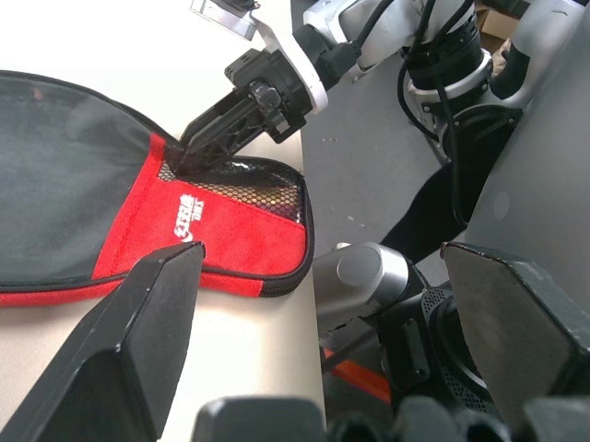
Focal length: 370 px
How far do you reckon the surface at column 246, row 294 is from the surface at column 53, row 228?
Around 11.7 cm, point to point.

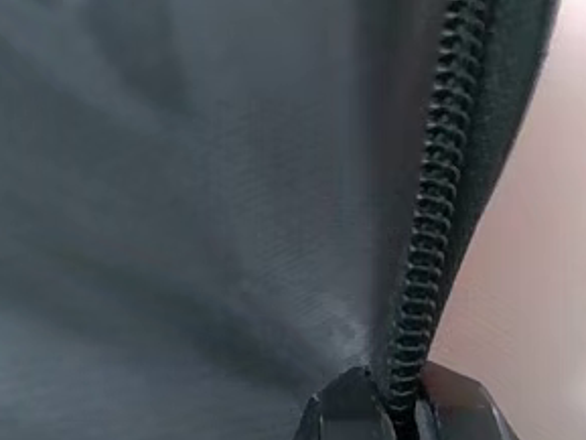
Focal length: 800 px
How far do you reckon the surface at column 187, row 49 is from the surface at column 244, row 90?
Around 1.6 cm, point to point.

